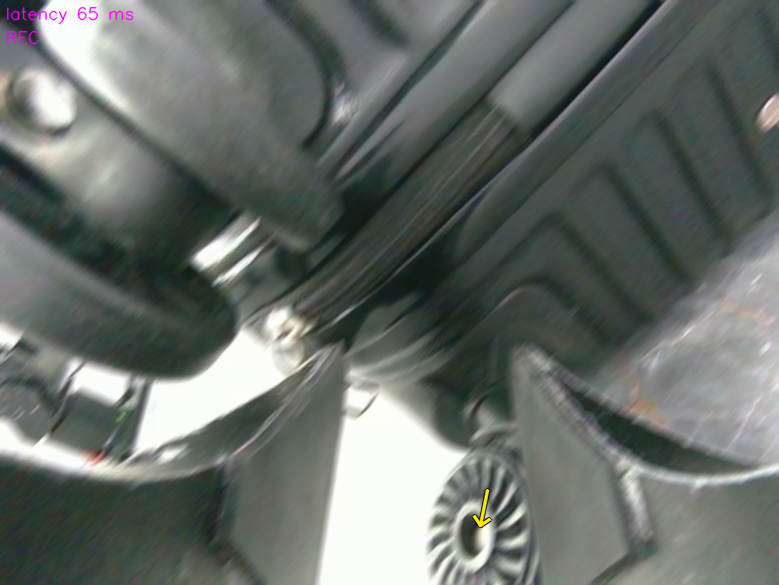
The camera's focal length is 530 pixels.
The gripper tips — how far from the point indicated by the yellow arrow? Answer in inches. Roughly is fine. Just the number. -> 2
